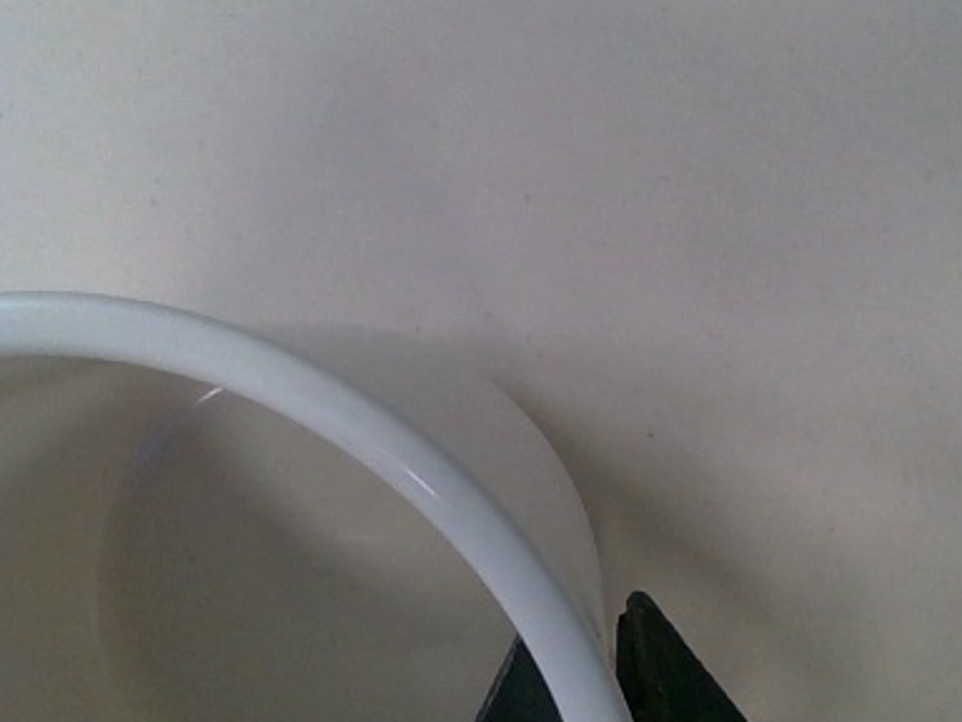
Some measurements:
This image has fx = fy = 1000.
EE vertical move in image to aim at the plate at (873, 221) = up
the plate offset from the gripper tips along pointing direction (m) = 0.082
